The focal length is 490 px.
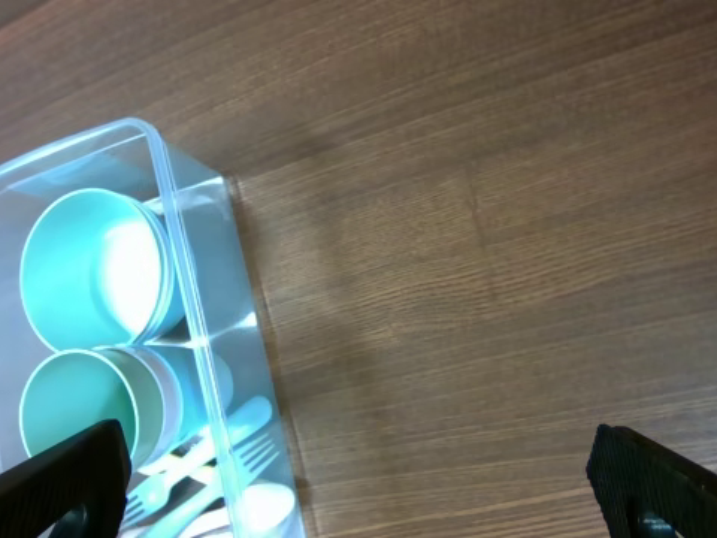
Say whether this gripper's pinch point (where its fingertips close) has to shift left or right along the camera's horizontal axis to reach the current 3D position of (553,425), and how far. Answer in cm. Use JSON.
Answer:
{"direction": "right", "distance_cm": 12.4}

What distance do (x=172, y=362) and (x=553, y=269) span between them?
25.0 cm

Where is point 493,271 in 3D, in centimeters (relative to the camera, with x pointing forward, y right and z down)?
(32.5, 9.1, 0.2)

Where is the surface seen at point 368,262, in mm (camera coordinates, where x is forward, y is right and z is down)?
(350, 7, -5)

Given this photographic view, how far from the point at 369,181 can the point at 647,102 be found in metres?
0.189

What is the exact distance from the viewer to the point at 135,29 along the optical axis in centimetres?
41.9

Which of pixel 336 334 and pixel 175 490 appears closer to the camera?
pixel 336 334

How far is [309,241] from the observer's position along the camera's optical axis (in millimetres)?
363

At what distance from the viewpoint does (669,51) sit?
0.989 ft

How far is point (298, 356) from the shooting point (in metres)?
0.361

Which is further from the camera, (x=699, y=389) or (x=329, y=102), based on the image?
(x=329, y=102)

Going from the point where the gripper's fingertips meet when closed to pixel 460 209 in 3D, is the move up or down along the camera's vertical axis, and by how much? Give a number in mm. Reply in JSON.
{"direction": "up", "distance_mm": 75}

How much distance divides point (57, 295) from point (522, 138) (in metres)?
0.354

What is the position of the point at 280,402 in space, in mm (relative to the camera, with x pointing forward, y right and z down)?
(364, -58, 100)

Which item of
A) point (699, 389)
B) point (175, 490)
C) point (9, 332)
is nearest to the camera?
point (699, 389)

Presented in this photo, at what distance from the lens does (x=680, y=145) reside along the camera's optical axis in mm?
297

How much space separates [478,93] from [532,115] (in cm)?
4.0

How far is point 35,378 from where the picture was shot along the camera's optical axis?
270 millimetres

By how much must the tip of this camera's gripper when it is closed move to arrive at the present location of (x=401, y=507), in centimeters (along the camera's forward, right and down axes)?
(23.9, 2.7, 13.0)

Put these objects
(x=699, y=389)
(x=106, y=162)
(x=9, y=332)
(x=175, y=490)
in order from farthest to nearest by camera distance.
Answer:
1. (x=175, y=490)
2. (x=9, y=332)
3. (x=106, y=162)
4. (x=699, y=389)

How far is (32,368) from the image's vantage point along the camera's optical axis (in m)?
0.362

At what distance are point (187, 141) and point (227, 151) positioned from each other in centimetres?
3.9

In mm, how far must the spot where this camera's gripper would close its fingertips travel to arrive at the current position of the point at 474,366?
244

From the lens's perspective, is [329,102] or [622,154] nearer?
[622,154]

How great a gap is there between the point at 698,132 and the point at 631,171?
45mm

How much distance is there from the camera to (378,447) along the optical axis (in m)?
0.341

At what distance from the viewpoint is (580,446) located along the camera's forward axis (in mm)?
304
